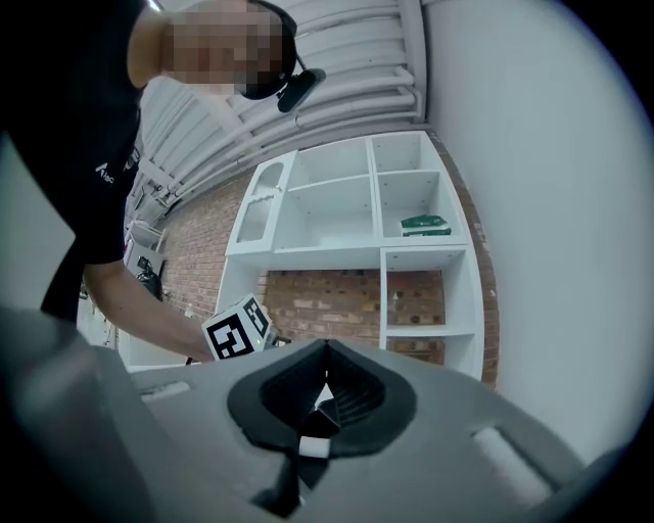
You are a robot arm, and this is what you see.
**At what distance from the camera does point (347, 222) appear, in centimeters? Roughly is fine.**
~85cm

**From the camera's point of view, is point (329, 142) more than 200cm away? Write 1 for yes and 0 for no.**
0

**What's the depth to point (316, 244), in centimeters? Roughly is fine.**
~87cm

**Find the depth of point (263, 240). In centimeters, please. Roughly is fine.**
~64cm

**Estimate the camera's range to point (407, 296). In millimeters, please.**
~685mm

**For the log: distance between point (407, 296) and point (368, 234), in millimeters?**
~368mm

